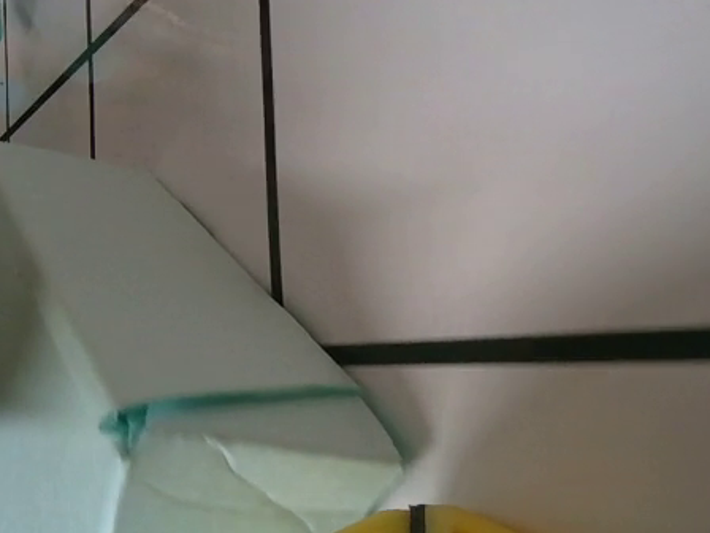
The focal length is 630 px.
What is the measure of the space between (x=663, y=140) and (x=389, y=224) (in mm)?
46

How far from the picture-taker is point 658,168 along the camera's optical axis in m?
0.072

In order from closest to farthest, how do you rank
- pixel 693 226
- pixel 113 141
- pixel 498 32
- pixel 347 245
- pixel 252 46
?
1. pixel 693 226
2. pixel 498 32
3. pixel 347 245
4. pixel 252 46
5. pixel 113 141

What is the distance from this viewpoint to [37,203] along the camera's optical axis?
0.424ft

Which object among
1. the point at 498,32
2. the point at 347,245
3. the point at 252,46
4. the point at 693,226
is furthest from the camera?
the point at 252,46

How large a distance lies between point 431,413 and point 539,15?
5.9cm

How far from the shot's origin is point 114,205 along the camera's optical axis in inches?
5.62

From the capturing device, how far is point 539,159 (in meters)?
0.084

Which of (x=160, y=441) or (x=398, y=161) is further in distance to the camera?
(x=398, y=161)

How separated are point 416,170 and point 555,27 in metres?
0.030

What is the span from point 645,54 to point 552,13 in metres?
0.016

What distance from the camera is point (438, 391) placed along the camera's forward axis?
9.6 centimetres

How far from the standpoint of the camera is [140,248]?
0.126m

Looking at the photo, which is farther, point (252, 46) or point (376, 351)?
point (252, 46)

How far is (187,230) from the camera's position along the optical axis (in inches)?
5.69

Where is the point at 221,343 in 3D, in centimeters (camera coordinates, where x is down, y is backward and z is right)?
(1.2, -10.2, -2.1)

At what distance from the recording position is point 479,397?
0.294 ft

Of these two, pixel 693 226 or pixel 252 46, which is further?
pixel 252 46

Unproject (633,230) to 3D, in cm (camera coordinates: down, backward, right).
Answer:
(-0.4, -7.4, 3.4)

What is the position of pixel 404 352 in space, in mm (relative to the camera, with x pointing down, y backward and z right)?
(14, -102, 8)

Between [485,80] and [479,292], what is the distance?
31 mm

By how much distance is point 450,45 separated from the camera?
9.7 cm
